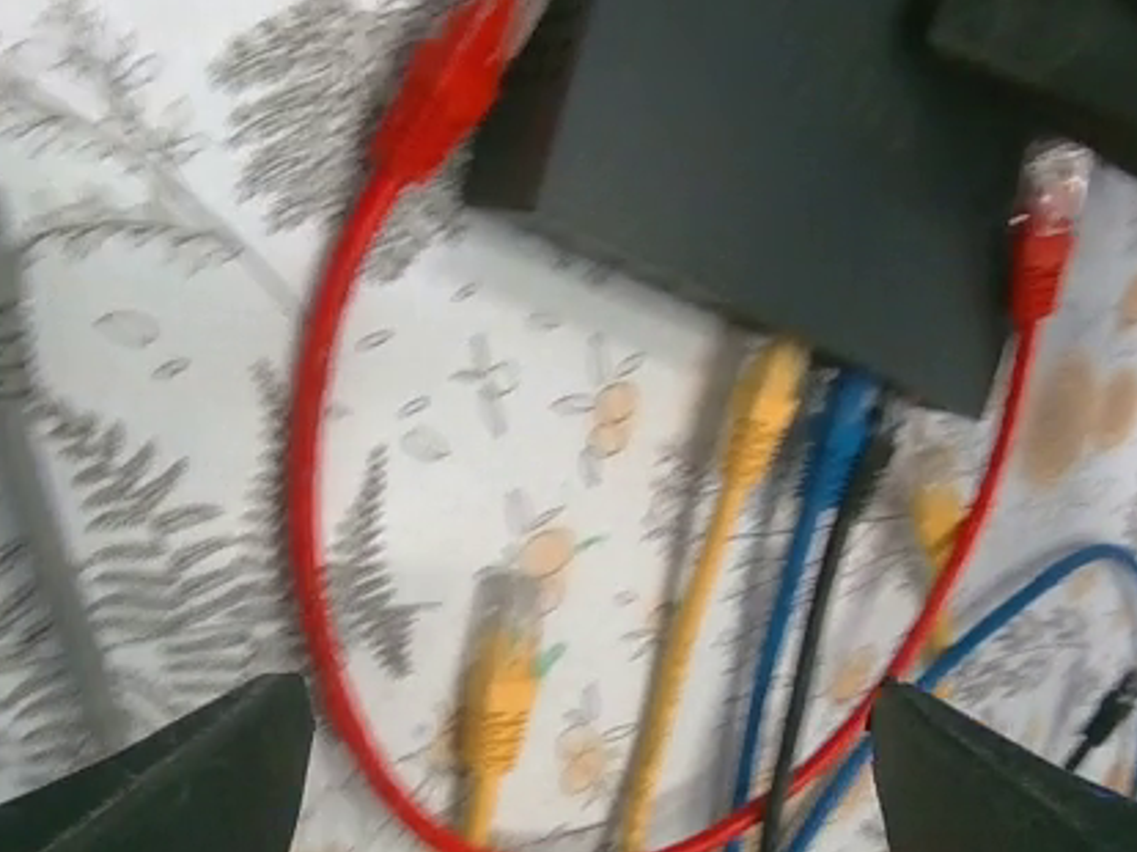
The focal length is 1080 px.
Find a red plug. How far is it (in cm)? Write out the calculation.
Pixel: (457, 70)
Edge pixels: (423, 42), (498, 83)
Span in pixels = √((498 − 423)² + (83 − 42)²) = 85 px
Physical span ≈ 1.4 cm
Depth = focal length × physical span / span in pixels = 1080 × 1.4 / 85 = 17.8 cm
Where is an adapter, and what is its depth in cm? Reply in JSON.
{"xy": [731, 119], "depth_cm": 20.2}
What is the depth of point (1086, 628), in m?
0.424
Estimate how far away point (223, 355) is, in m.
0.181
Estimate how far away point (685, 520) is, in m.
0.263
